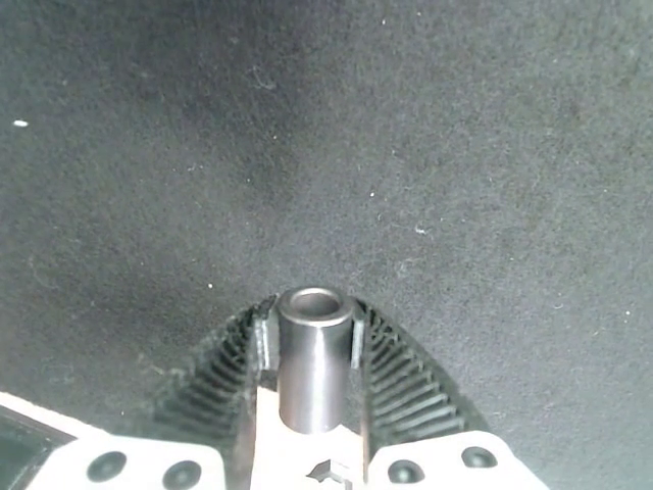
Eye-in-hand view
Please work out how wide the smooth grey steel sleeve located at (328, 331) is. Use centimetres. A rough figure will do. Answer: 2 centimetres
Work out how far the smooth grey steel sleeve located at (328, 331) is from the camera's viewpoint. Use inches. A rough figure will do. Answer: 5 inches
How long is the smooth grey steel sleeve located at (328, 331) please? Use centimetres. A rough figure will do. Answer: 4 centimetres
